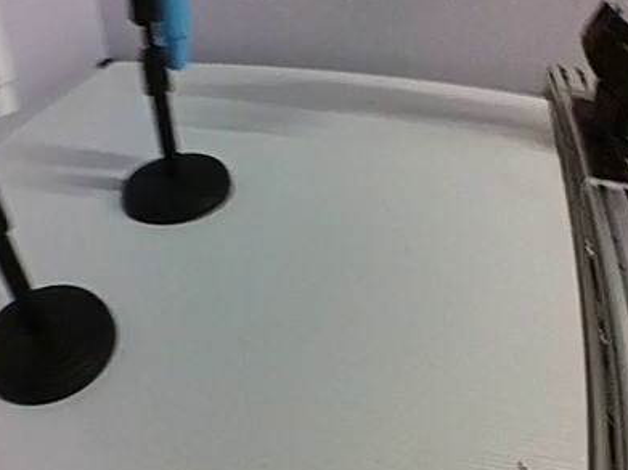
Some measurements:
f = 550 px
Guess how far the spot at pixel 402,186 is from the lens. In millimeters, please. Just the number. 530
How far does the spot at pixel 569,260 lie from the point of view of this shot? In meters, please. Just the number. 0.438
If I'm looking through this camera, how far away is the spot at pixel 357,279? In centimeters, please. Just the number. 42.7
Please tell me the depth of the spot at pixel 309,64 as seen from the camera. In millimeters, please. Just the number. 833
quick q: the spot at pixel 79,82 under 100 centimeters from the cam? yes
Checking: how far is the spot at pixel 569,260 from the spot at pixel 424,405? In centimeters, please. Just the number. 20.2
